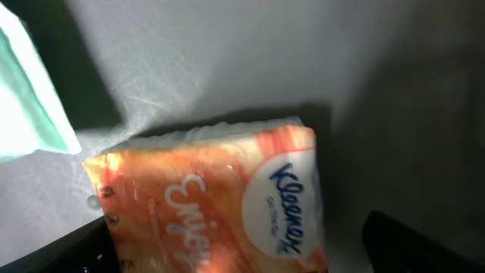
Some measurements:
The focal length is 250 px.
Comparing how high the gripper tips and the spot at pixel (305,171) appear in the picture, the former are lower.
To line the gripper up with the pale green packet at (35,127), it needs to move 6.7 centimeters to the left.
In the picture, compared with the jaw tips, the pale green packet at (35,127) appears higher.
